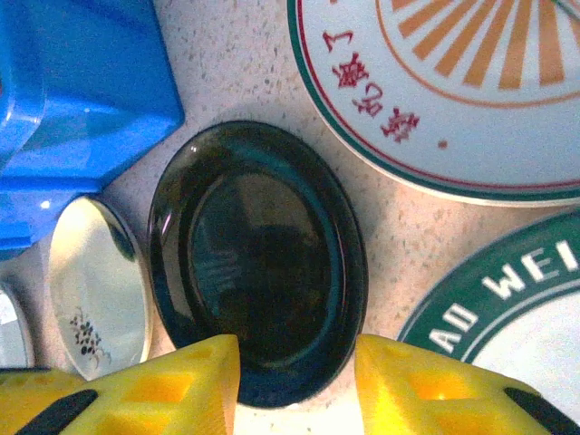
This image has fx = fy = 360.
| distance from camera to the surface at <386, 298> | 16 centimetres |
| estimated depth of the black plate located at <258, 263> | 19 centimetres |
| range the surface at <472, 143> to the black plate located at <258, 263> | 12 centimetres |
